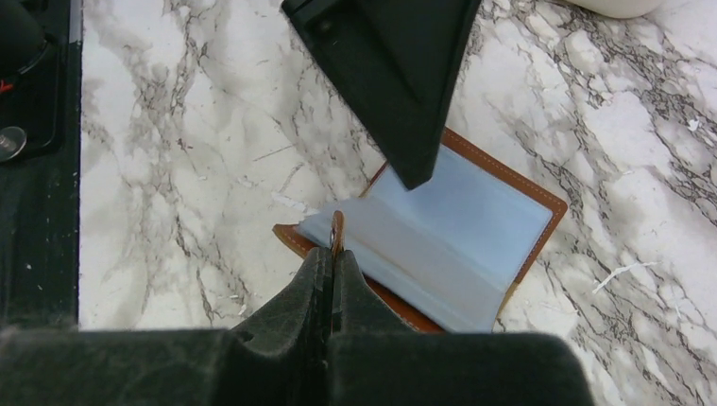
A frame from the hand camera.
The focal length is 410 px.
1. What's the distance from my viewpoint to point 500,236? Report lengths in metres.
approx. 0.235 metres
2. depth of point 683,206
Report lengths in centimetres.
approx. 23.9 centimetres
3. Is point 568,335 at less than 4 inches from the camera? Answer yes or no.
no
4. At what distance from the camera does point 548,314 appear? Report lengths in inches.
approx. 8.6 inches
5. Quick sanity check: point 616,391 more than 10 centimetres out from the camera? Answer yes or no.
yes
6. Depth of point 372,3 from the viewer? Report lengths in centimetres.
approx. 14.0 centimetres
